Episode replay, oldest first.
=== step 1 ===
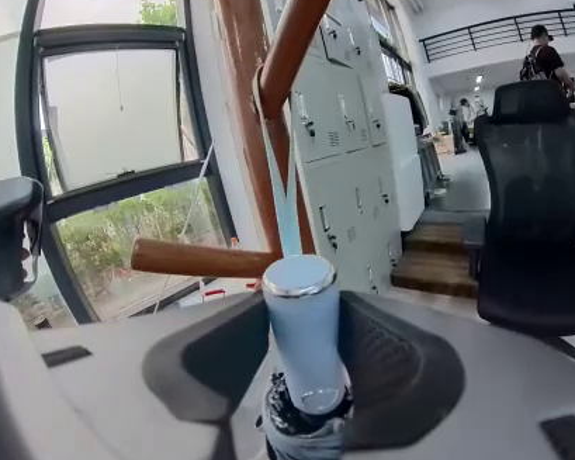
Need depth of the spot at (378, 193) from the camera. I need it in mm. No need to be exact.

about 1144 millimetres

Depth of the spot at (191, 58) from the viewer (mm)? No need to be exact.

about 928 millimetres

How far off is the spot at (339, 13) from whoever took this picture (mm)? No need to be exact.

about 753 millimetres

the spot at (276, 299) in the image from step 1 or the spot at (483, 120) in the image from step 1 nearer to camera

the spot at (276, 299) in the image from step 1

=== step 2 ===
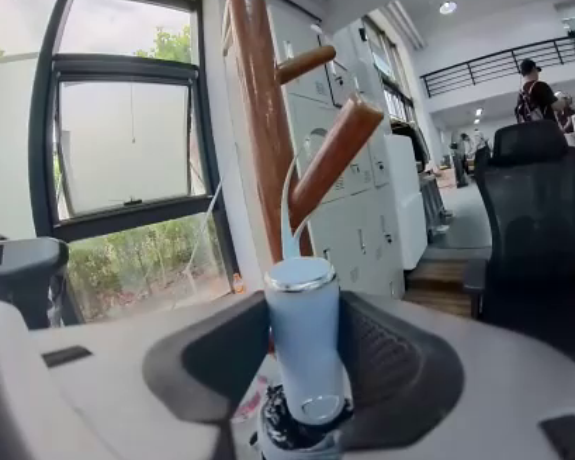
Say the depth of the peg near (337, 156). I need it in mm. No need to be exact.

about 92 millimetres

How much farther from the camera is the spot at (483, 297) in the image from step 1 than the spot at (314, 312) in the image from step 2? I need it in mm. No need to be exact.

442 millimetres

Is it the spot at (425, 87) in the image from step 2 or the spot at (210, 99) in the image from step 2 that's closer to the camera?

the spot at (210, 99) in the image from step 2

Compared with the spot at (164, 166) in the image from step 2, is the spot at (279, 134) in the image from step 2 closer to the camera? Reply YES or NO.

YES

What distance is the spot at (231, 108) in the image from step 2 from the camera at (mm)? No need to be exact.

about 948 millimetres

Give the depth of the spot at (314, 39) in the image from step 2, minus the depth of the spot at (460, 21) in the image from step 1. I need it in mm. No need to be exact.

-1930 millimetres

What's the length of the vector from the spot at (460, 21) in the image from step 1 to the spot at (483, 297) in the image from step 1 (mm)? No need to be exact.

about 6811 millimetres

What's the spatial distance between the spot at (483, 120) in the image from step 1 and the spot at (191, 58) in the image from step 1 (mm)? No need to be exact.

about 1551 millimetres

